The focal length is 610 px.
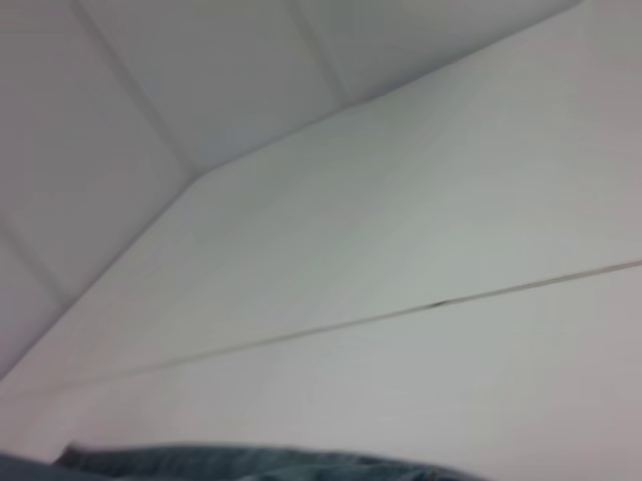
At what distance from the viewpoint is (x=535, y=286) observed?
378mm

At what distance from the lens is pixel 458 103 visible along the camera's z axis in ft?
2.458

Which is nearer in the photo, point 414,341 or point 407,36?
point 414,341

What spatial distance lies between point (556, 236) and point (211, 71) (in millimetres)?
806

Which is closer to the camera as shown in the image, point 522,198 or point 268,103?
point 522,198

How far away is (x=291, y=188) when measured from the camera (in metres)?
0.858

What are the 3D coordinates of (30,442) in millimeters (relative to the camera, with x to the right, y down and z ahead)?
(-308, 208, 637)

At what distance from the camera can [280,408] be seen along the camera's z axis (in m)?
0.424

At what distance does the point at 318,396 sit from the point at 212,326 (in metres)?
0.234

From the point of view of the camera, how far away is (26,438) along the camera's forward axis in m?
0.652

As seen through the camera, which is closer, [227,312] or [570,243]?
[570,243]

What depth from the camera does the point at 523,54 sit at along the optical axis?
0.764 m

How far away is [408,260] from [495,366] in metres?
0.167

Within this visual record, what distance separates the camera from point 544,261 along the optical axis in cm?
39.3

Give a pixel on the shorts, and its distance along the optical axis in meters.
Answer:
(251, 465), 0.379 meters

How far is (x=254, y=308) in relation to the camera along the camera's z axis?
1.939 feet

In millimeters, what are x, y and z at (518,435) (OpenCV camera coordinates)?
(91, 92, 292)

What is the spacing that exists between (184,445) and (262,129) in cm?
75.1
